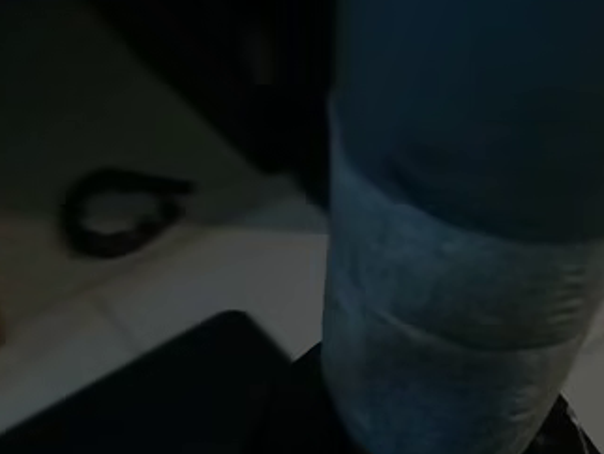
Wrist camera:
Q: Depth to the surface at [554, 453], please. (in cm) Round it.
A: 7 centimeters.
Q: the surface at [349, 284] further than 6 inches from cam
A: No.
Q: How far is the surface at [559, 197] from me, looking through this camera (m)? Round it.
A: 0.05 meters.
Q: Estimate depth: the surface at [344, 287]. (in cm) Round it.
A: 6 centimeters.
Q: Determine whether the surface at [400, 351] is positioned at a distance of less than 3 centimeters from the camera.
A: No.
